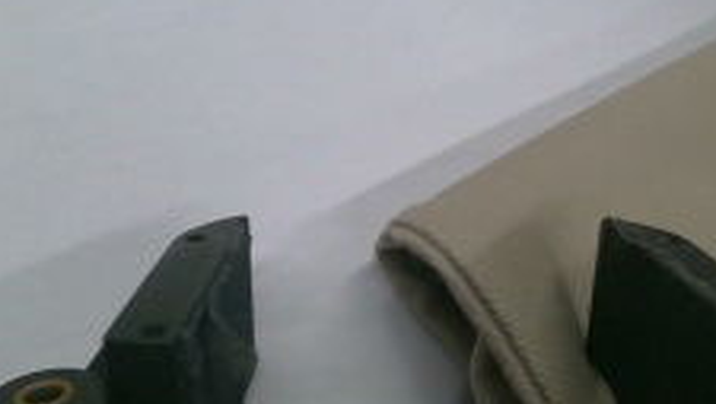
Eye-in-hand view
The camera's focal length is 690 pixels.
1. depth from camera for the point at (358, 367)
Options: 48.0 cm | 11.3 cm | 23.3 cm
11.3 cm
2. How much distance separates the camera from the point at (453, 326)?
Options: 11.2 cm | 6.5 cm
11.2 cm
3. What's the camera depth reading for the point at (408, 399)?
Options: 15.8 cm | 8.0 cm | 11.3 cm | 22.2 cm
11.3 cm
